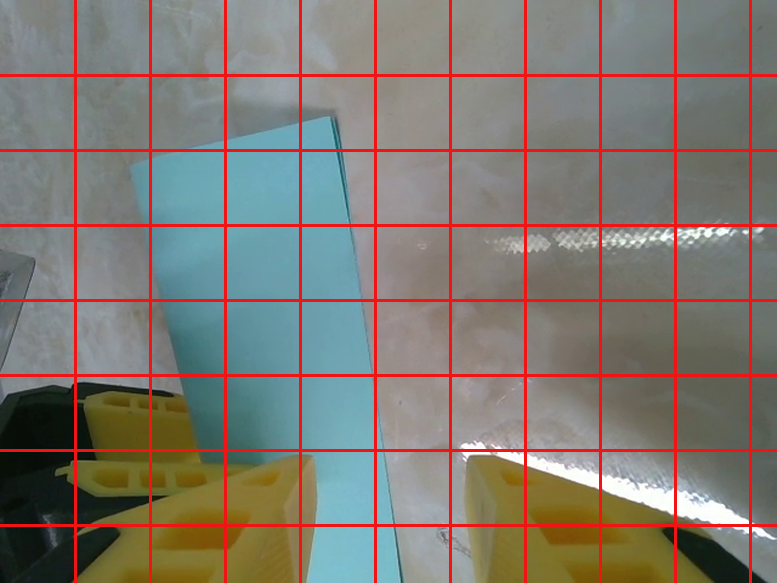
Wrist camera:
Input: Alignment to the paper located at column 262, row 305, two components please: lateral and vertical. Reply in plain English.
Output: The move is 4.3 centimeters to the left and 0.1 centimeters up.
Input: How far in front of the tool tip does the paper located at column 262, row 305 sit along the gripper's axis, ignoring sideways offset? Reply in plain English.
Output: 7.3 centimeters or so.
